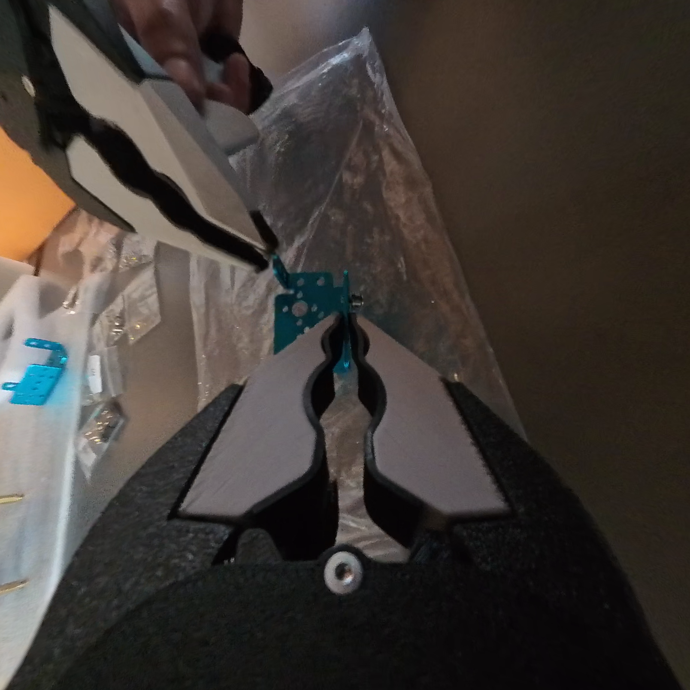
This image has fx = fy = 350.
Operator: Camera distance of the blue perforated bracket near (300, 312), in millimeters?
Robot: 160 millimeters.
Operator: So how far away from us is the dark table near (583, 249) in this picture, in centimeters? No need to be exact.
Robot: 13 centimeters.
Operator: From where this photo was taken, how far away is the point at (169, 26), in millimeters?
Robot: 140 millimeters.
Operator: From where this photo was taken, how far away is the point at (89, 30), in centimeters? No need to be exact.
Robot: 11 centimeters.
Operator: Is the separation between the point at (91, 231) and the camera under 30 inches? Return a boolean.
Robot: True
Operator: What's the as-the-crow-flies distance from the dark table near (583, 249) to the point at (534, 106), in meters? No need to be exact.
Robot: 0.07 meters.
